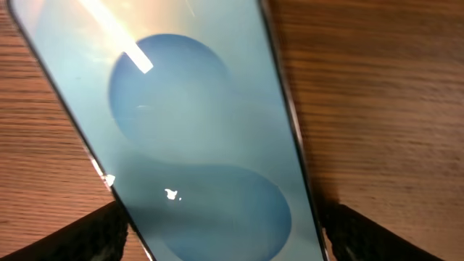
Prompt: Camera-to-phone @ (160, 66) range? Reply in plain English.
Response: In this image, the depth of the phone @ (160, 66) is roughly 75 millimeters.

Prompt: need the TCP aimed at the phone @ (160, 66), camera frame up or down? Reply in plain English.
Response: In the camera picture, the jaws need to travel toward the phone @ (160, 66) by going up.

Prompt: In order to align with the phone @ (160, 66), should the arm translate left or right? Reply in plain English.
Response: With the gripper as reference, the phone @ (160, 66) sits to the left.

